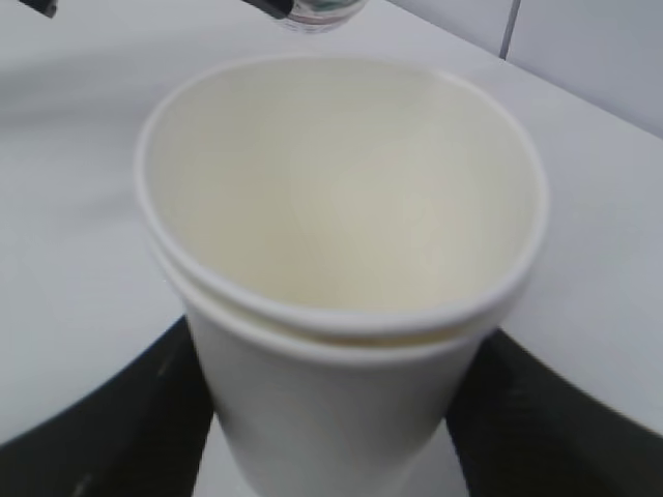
Is the cup located at 342,269 more than 30 cm from where the picture was taken? Write 1 for yes and 0 for no.
0
Can you tell me which is farther away, pixel 69,273 or pixel 282,288?
pixel 69,273
I'm trying to figure out if pixel 477,353 or pixel 429,273 is closer to the camera. Which?
pixel 477,353
Work out how far pixel 477,353 is from the cup located at 342,269.
5.3 cm
What distance separates pixel 330,39 from pixel 282,288?
36.9 cm
what is distance between pixel 429,273 and pixel 299,121
4.8 cm
Would you say pixel 330,39 or pixel 377,249 is farther from the camera?
pixel 330,39
How far is pixel 299,121 from me, looking through this camera?
11.8 cm
